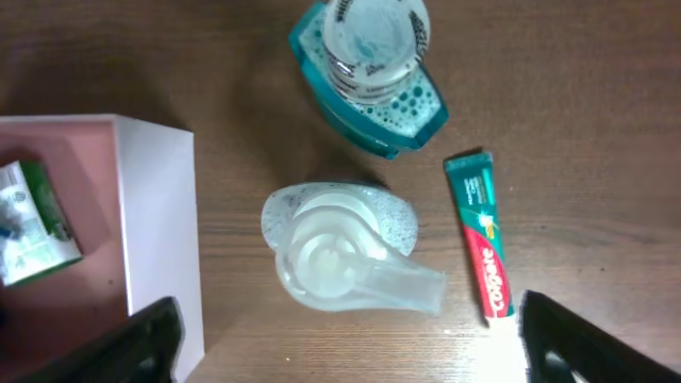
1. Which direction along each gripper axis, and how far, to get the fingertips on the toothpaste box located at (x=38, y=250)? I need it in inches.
The TCP reaches the toothpaste box located at (x=38, y=250) after a tool-frame translation of 9.0 in left, 3.1 in down and 5.7 in forward.
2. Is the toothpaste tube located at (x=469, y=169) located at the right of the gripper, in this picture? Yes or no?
yes
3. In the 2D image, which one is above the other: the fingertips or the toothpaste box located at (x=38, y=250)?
In the 2D image, the toothpaste box located at (x=38, y=250) is above the fingertips.
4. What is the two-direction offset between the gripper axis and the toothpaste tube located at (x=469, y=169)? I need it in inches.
The gripper should go 3.9 in right and 0.9 in down.
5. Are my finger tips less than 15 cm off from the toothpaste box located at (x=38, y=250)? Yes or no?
no
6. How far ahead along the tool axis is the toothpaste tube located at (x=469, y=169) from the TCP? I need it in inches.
Roughly 6.8 in ahead of the tips.
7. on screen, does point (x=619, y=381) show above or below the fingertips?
Point (x=619, y=381) appears below the fingertips in the shot.
